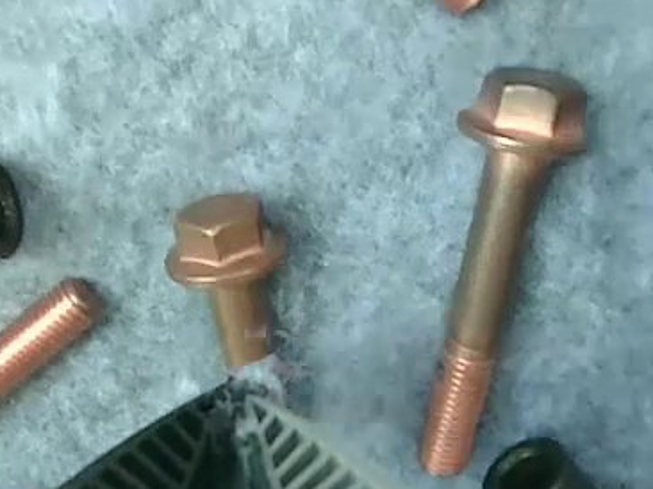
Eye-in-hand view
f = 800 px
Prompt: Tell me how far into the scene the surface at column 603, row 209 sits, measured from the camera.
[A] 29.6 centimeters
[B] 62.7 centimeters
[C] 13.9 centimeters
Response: C

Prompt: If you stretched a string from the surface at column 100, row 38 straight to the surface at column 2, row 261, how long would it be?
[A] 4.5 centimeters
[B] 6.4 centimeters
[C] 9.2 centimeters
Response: A

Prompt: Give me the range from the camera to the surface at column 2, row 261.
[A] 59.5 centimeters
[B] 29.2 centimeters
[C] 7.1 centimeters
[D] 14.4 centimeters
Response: D

